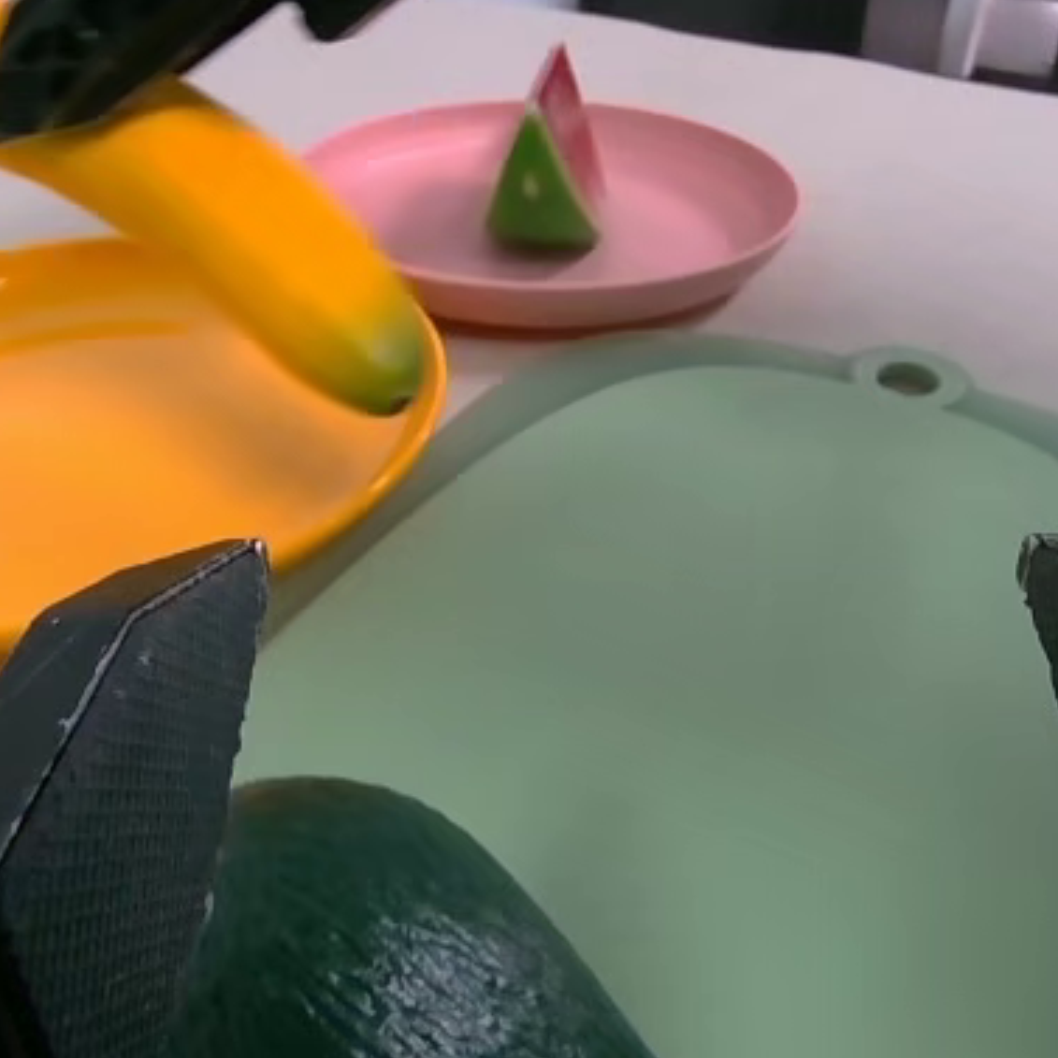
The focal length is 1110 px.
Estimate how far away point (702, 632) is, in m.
0.242
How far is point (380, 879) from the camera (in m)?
0.126
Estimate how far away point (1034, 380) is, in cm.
34.5
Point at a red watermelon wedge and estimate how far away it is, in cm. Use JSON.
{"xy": [543, 169], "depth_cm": 39.3}
